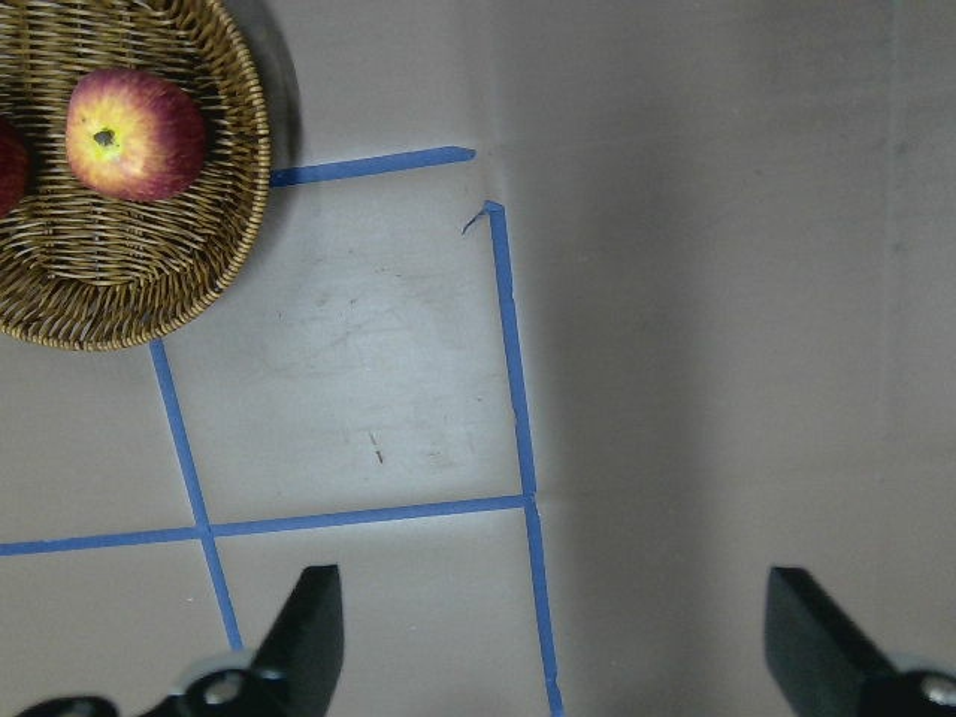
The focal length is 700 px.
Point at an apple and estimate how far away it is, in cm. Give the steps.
Location: (135, 126)
Edge pixels: (135, 70), (135, 200)
Apparent size = 200 - 70 = 130 px
Actual size ~ 6.8 cm
Distance from the camera = focal length * actual size / apparent size = 700 * 6.8 / 130 = 36.6 cm
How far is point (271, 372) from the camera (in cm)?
47.0
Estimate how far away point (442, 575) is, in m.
0.51
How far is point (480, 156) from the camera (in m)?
0.42
